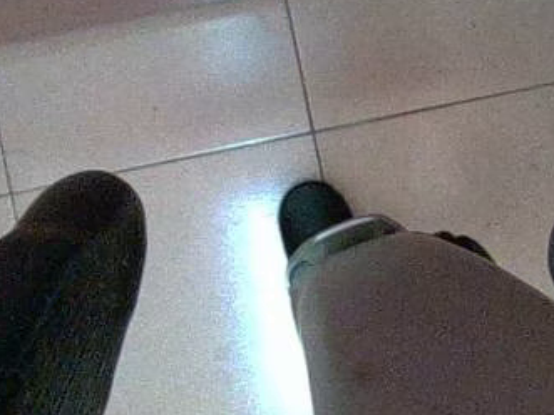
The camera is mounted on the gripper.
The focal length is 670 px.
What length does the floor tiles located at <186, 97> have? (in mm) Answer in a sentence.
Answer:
Tip to tip, the floor tiles located at <186, 97> measures about 273 millimetres.
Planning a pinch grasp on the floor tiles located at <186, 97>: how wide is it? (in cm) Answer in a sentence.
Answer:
The estimated width of the floor tiles located at <186, 97> is 12.3 centimetres.
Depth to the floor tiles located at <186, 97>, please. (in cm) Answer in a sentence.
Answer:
Looking through the camera, the floor tiles located at <186, 97> is about 61.3 centimetres away.
